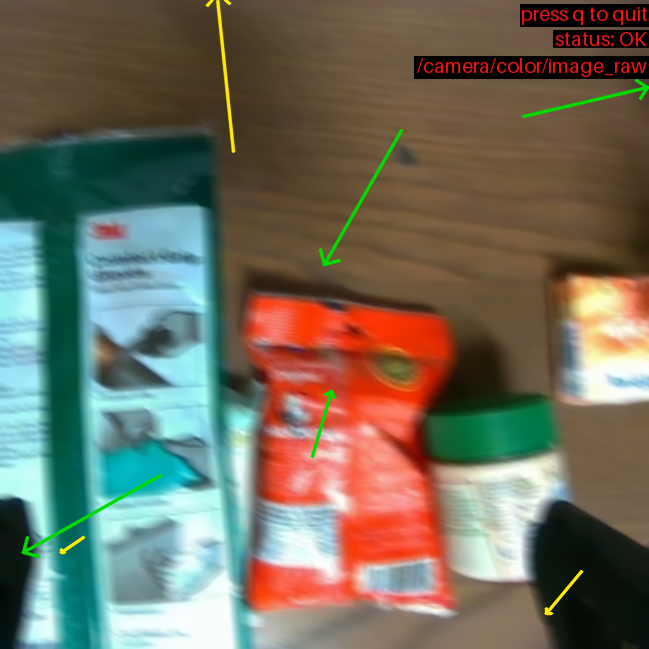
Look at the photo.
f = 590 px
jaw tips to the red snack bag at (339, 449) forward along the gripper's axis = 6.5 inches
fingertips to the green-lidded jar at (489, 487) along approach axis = 5.7 inches
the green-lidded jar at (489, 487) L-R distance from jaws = right 4.0 inches
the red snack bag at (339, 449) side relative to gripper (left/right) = right
